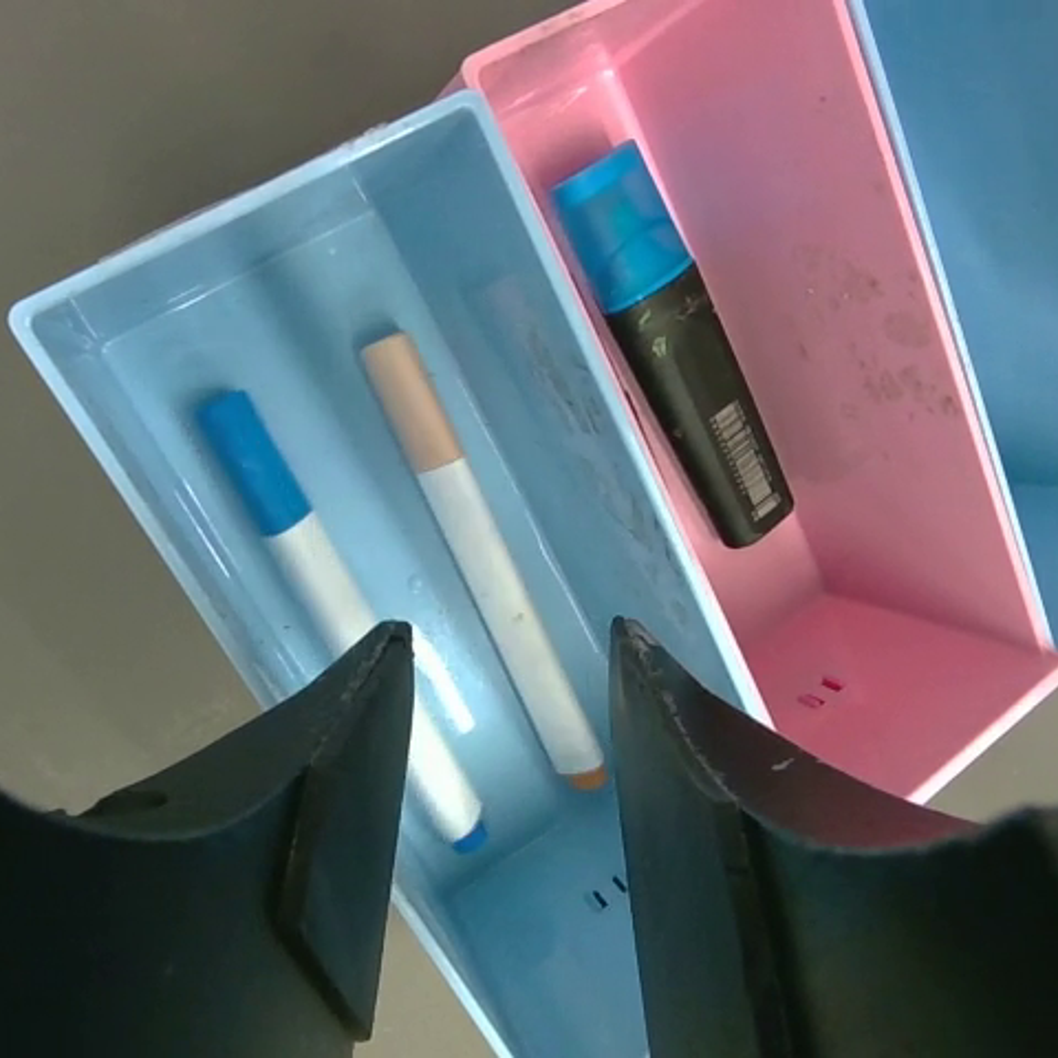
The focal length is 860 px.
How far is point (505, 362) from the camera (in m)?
0.173
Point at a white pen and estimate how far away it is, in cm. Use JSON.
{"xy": [428, 439], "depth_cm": 19.5}
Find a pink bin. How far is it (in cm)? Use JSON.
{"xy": [882, 618], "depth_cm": 23.3}
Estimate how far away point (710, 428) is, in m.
0.218
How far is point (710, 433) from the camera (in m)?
0.219
